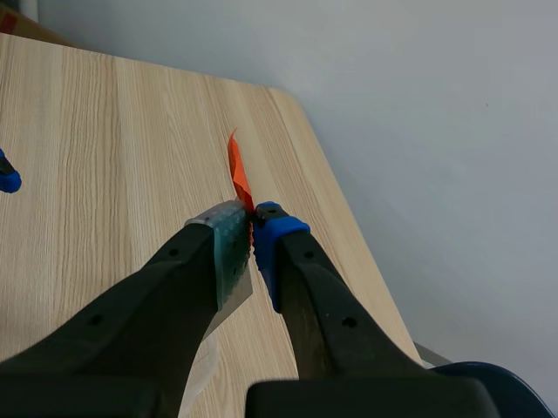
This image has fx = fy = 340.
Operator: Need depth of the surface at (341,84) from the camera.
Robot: 75.4 cm
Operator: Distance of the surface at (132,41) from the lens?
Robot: 81.7 cm
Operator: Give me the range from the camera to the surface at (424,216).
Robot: 92.2 cm
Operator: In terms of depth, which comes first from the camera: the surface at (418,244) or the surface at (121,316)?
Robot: The surface at (121,316)
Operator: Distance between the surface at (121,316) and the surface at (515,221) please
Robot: 99.9 cm
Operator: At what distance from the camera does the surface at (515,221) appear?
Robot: 85.1 cm
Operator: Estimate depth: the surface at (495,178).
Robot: 79.2 cm
